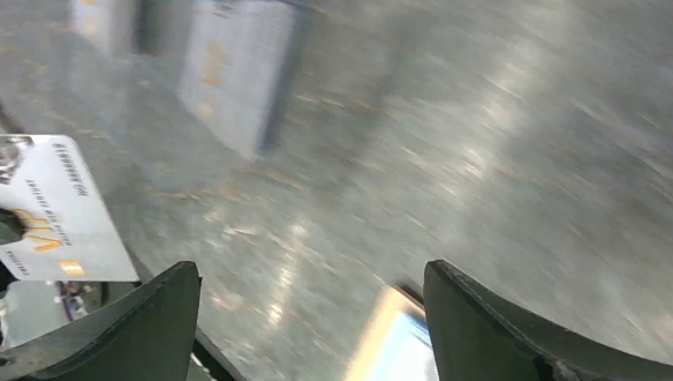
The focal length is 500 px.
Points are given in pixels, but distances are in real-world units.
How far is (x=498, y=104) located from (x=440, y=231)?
2.34 inches

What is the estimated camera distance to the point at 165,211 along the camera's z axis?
374 millimetres

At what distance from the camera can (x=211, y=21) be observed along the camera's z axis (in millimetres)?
281

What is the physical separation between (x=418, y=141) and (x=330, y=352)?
0.465 ft

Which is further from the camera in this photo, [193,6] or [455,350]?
[193,6]

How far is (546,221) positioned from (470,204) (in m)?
0.030

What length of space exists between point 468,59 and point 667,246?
0.092 metres

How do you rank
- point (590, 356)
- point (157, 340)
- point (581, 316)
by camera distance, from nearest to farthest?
point (590, 356) → point (157, 340) → point (581, 316)

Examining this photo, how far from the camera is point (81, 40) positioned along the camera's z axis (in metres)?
0.391

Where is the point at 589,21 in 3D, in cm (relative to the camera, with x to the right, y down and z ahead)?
(7.9, -5.3, 16.2)

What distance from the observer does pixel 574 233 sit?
18.0 centimetres

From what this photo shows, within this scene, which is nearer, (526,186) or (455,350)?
(455,350)

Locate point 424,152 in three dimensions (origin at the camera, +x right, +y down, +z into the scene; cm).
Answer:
(3.7, -1.6, 21.3)

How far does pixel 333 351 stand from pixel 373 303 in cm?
5.1

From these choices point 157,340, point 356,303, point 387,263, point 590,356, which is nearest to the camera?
point 590,356

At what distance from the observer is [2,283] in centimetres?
45.8

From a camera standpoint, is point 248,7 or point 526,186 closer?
point 526,186

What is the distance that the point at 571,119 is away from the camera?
0.564 ft

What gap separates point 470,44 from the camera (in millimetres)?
188

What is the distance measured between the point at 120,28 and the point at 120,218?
0.180m

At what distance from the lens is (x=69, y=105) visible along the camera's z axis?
1.442ft

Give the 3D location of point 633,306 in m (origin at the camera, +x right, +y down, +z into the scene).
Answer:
(0.102, 0.040, 0.173)

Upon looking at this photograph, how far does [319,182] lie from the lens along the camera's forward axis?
0.844ft
